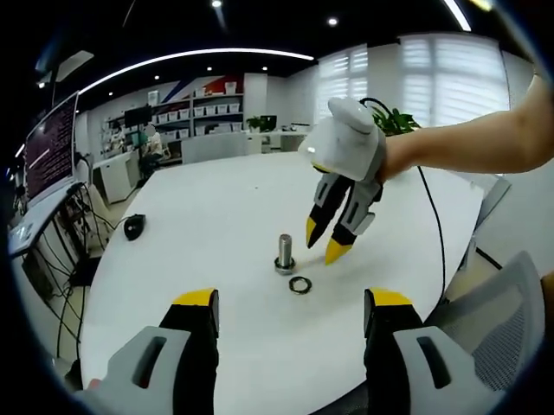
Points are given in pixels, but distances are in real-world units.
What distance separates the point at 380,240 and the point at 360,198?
0.735 ft

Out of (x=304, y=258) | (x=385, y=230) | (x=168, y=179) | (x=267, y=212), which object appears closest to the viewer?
(x=304, y=258)

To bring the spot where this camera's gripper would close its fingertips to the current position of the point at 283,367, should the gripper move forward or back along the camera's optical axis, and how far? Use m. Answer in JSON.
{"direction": "forward", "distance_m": 0.034}

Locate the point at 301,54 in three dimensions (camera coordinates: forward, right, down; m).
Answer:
(3.473, 0.405, -4.129)

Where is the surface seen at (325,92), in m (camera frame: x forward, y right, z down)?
(3.709, 0.947, -2.901)

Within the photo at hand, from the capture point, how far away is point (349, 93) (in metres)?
3.018

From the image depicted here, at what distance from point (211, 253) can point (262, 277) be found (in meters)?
0.115

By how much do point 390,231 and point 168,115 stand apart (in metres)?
5.715

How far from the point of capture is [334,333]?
0.621 ft

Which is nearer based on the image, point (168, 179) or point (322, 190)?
point (322, 190)

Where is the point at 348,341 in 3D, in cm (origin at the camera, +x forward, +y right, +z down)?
(17.6, 7.8, 16.2)

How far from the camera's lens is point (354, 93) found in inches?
113.99

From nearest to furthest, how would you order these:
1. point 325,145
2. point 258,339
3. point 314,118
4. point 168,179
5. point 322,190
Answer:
point 325,145 → point 258,339 → point 322,190 → point 168,179 → point 314,118

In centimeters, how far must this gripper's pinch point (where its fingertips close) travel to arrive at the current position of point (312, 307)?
13.9

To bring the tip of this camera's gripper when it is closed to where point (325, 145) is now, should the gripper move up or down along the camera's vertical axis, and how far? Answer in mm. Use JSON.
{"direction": "up", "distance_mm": 118}

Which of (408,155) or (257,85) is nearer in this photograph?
(408,155)

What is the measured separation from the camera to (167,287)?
9.20 inches

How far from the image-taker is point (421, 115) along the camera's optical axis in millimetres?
1795

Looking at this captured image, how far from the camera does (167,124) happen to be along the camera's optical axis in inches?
154.27

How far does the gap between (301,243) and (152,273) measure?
0.976 feet

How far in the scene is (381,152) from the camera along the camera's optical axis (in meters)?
0.164

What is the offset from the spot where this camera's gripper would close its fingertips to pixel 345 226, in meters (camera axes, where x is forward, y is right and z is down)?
(0.095, 0.068, -0.041)

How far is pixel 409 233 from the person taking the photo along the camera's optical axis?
1.266 feet

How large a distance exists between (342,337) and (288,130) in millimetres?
4120

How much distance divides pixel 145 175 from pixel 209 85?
3.202 meters

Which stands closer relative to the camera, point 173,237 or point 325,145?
point 325,145

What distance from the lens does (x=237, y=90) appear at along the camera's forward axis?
449.3cm
